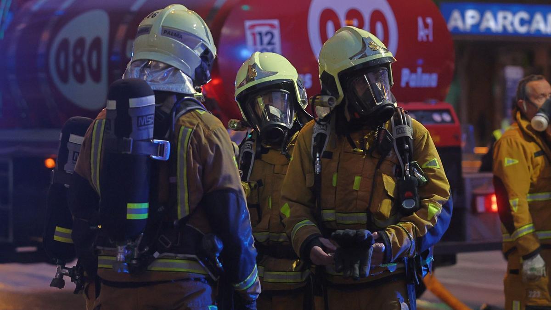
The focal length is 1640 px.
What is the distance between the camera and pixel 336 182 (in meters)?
7.16

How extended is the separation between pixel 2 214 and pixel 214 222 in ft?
31.6

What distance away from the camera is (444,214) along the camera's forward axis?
709cm

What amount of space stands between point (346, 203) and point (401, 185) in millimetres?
332

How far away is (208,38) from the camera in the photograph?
22.2 feet

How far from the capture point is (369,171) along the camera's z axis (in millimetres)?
7047

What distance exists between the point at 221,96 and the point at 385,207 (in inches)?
246

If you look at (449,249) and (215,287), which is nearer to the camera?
(215,287)

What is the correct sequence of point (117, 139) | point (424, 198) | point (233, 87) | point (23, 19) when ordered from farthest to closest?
point (23, 19)
point (233, 87)
point (424, 198)
point (117, 139)

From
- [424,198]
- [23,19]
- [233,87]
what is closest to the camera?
[424,198]

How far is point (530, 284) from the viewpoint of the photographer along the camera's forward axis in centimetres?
998

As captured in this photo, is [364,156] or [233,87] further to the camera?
[233,87]

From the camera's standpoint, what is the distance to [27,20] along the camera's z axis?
1623 cm

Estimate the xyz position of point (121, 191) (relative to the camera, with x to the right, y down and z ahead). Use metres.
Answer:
(-0.55, 0.13, 5.85)

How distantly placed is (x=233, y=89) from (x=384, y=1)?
2.02 meters

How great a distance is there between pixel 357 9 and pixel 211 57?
718cm

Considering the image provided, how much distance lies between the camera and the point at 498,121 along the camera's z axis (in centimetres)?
4378

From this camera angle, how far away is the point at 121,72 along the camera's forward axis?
14.7 meters

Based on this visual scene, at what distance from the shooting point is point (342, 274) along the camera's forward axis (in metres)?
7.14

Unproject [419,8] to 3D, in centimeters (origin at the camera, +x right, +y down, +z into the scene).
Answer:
(130, -131, 1480)

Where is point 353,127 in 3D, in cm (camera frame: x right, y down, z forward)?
(35, -12, 730)

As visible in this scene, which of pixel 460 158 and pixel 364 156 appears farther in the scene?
pixel 460 158

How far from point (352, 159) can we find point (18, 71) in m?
9.35
